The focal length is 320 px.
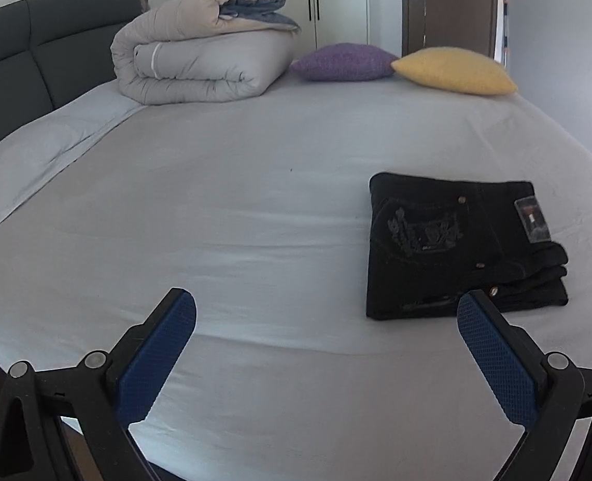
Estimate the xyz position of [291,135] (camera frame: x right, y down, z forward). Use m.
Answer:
(-0.013, -0.251, 0.730)

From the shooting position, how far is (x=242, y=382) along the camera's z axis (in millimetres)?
293

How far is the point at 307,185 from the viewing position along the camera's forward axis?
0.55m

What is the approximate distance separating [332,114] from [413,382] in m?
0.73

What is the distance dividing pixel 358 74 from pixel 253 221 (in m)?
0.84

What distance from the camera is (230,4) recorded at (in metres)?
0.90

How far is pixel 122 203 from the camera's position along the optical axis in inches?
22.56

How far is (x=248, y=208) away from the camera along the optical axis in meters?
0.52

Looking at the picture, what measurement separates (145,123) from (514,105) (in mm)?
1245

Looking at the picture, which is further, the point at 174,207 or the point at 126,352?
the point at 174,207

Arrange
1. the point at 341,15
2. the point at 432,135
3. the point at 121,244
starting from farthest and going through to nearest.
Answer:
the point at 341,15 → the point at 432,135 → the point at 121,244

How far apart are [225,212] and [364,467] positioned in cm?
41.7

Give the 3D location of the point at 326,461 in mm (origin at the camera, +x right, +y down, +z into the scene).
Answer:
(20, 193, 225)

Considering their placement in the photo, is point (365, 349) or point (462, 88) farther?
point (462, 88)

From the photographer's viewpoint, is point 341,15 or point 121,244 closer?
point 121,244

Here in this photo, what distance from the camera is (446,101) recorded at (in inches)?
32.65

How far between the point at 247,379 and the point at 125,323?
0.562 ft

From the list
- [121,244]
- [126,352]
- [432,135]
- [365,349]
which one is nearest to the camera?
[126,352]

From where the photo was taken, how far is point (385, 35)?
2300 mm

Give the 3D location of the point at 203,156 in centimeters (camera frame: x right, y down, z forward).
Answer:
(-21.4, -18.6, 69.1)

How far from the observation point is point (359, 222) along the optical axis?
1.509 feet

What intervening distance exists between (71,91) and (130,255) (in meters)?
1.31

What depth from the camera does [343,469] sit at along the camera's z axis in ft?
0.71
